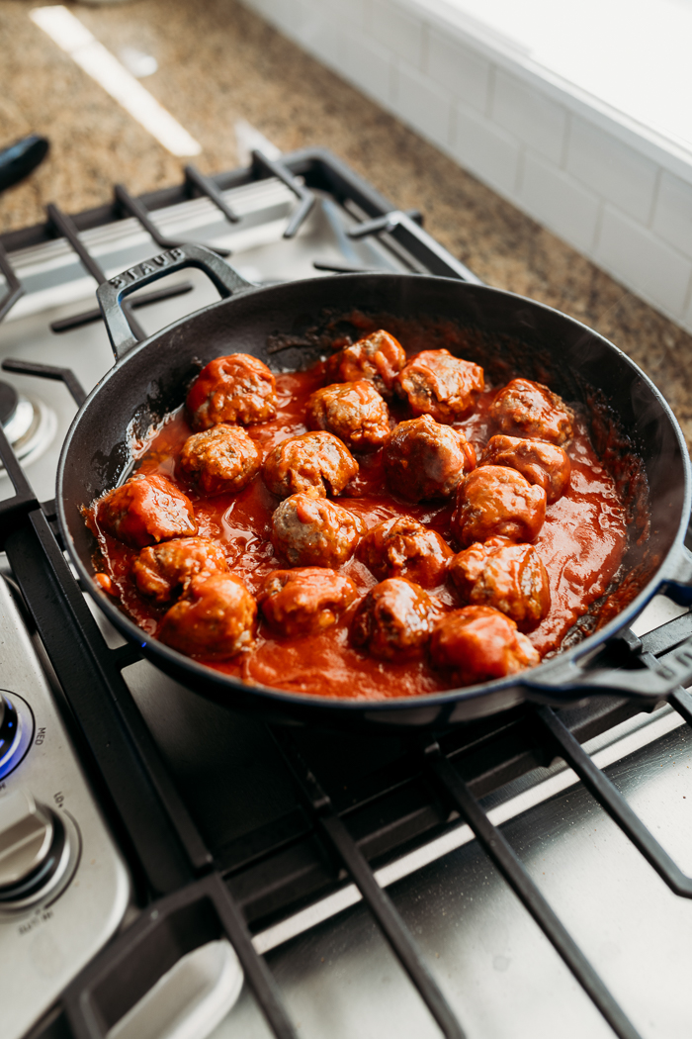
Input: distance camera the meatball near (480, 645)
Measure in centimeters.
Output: Approximately 47.8 cm.
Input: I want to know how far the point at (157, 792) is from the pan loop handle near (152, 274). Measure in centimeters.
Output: Approximately 29.2 cm.
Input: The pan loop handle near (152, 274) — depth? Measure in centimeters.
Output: Approximately 61.7 cm.
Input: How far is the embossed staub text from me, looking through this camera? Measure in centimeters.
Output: Approximately 61.8 cm.
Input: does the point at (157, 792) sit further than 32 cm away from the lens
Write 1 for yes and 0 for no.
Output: 1
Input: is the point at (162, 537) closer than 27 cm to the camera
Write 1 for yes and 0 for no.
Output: 0
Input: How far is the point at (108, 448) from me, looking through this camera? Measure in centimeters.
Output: Approximately 60.8 cm.
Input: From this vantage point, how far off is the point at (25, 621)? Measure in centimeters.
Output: Approximately 55.2 cm.
